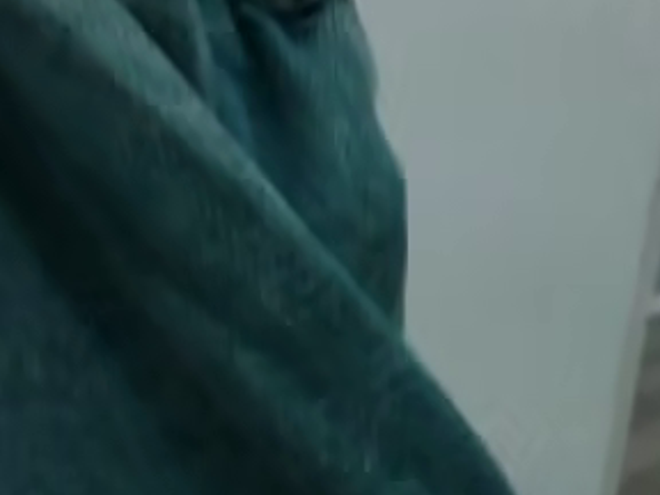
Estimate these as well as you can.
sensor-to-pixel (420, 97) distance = 68 cm
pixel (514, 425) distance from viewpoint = 66 cm
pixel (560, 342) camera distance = 65 cm
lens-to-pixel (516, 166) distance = 66 cm
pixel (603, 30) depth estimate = 64 cm
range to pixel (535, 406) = 65 cm
